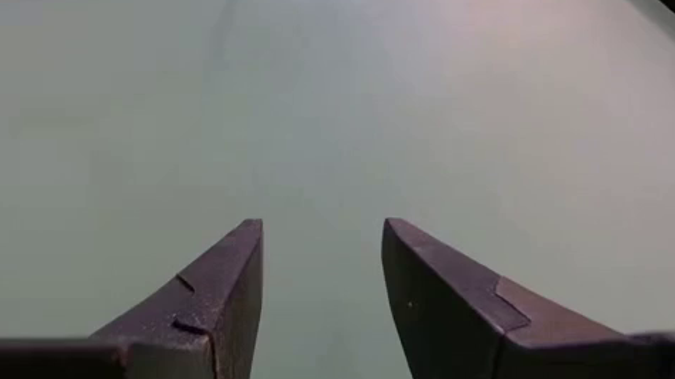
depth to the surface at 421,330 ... 8.8 cm
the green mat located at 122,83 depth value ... 25.4 cm
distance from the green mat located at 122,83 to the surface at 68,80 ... 3.2 cm
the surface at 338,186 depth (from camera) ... 23.6 cm
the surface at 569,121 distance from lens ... 26.7 cm
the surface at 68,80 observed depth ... 25.2 cm
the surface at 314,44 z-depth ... 27.8 cm
